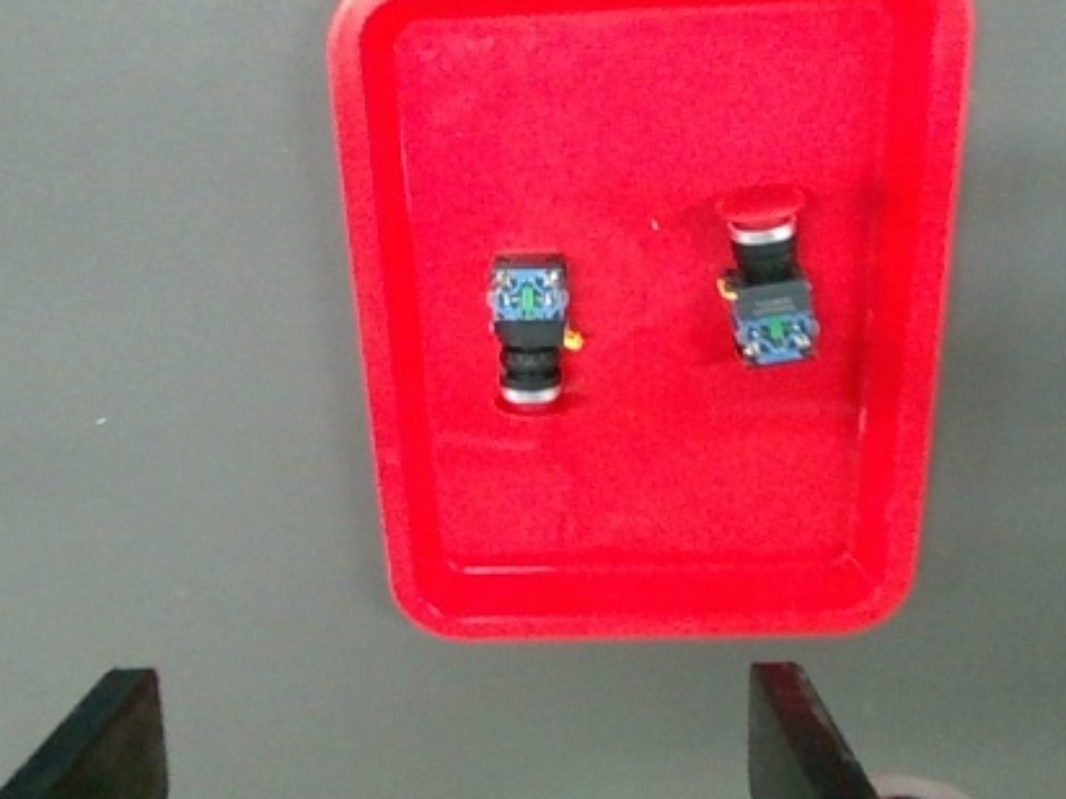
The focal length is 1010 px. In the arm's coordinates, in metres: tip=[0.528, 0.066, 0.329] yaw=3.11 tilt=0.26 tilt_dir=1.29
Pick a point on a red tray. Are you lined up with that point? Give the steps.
Red tray: at (570, 107)
Going straight down, the gripper lands at: (543, 261)
Error right in the image ~ 0.012 m
Error up in the image ~ 0.067 m
Image right, in the arm's axes = (cos(yaw), sin(yaw)) = (cos(3.11), sin(3.11)) = (-1.000, 0.032)
Image up, in the arm's axes = (-sin(yaw), cos(yaw)) = (-0.032, -1.000)
Move = error right * image right + error up * image up = 0.012 * (-1.000, 0.032) + 0.067 * (-0.032, -1.000) = (-0.014, -0.067) m
Goal = tip + move = (0.528, 0.066) + (-0.014, -0.067) = (0.514, -0.001) m
Distance to move = sqrt((-0.014)**2 + (-0.067)**2) = 0.068 m
Lined up (within 0.02 m)? 0.068 >= 0.02, so no
